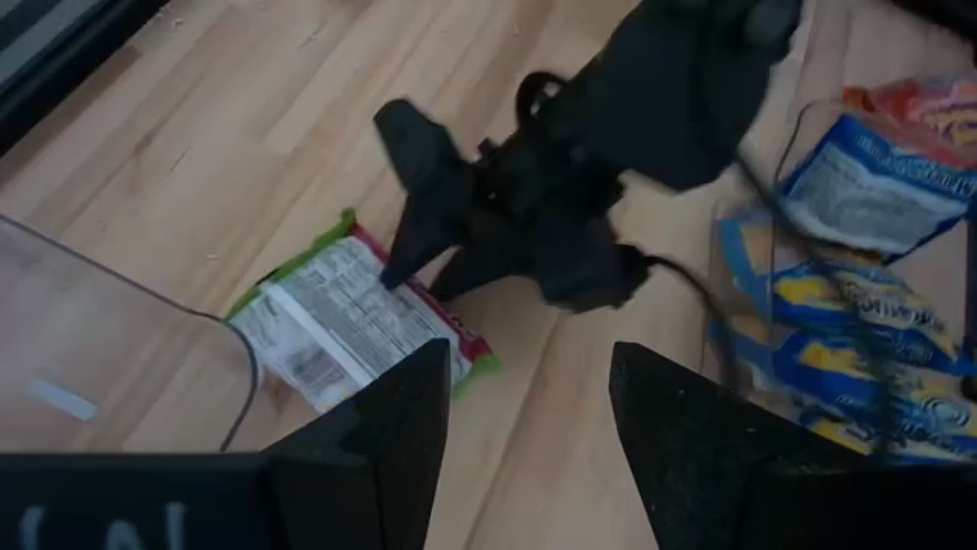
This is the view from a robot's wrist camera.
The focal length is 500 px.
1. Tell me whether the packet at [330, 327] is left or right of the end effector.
Left
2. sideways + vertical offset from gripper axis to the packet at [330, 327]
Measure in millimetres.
Left by 102 millimetres and down by 65 millimetres
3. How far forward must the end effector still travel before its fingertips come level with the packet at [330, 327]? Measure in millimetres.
156 millimetres
